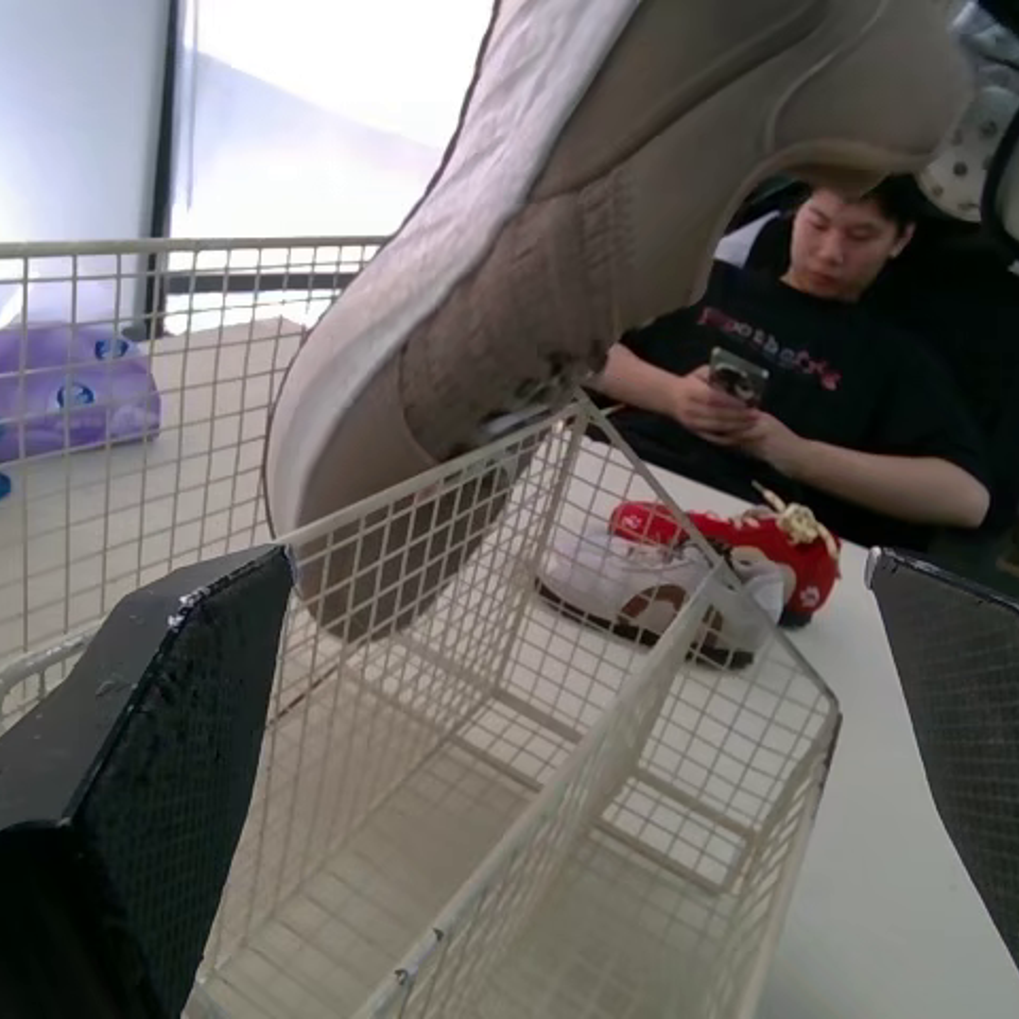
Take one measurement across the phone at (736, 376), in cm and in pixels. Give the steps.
Physical size ≈ 7.2 cm
Endpoints: (710, 364), (764, 389)
Size in the image = √((764 - 710)² + (389 - 364)²) = 60 px
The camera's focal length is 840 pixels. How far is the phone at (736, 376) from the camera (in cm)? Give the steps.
Depth = focal length · physical size / size in the image = 840 · 7.2 / 60 = 100.8 cm
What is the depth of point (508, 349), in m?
0.236
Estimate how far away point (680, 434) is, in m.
1.124
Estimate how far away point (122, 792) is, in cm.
6.0
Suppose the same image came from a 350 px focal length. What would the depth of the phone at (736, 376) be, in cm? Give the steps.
Depth = focal length · physical size / size in the image = 350 · 7.2 / 60 = 42.0 cm
